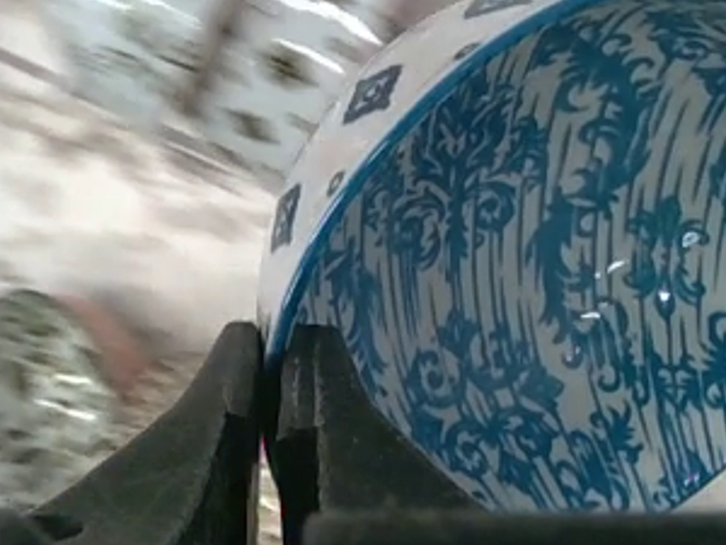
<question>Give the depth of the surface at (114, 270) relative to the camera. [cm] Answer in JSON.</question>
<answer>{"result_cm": 48.5}</answer>
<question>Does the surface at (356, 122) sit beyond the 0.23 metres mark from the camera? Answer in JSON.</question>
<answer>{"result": false}</answer>
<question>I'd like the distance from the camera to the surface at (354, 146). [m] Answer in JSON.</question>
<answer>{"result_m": 0.128}</answer>
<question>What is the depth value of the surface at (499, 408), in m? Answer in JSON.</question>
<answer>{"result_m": 0.187}</answer>
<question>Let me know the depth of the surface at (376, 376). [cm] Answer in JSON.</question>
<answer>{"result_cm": 17.3}</answer>
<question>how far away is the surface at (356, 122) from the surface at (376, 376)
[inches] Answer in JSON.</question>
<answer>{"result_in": 2.2}</answer>
